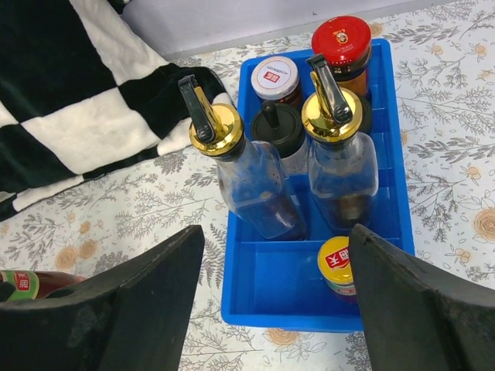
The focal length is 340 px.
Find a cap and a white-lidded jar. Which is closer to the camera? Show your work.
Cap: pixel (276, 127), depth ≈ 37.6 cm
White-lidded jar: pixel (274, 77), depth ≈ 42.3 cm
Depths: 37.6 < 42.3
Closer to the camera: cap
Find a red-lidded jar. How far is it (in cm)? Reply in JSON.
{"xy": [342, 36], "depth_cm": 37.0}
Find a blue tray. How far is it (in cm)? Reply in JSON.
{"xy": [278, 295], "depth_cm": 41.8}
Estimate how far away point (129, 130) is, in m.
0.50
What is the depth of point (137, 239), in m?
0.51
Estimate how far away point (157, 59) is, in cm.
57.9
